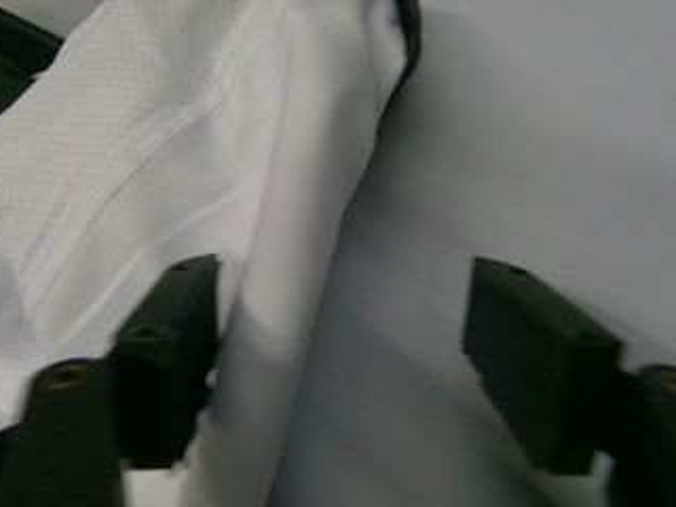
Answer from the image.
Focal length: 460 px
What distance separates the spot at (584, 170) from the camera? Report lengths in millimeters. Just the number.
133
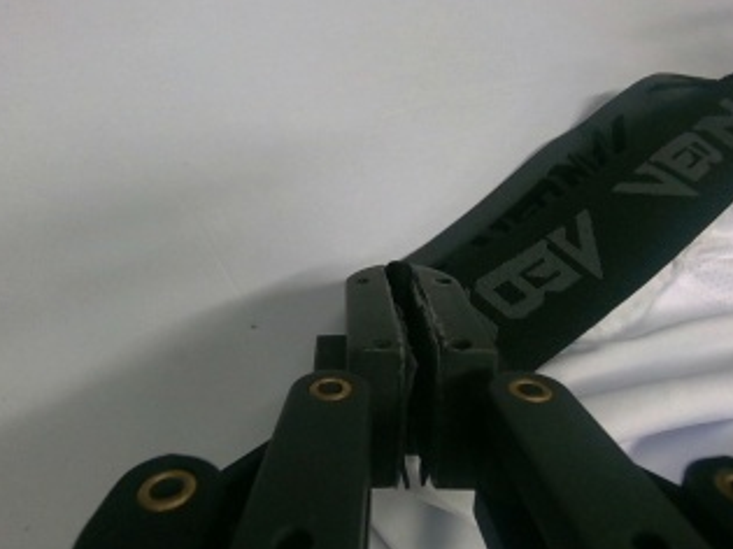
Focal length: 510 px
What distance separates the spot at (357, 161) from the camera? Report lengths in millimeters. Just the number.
159
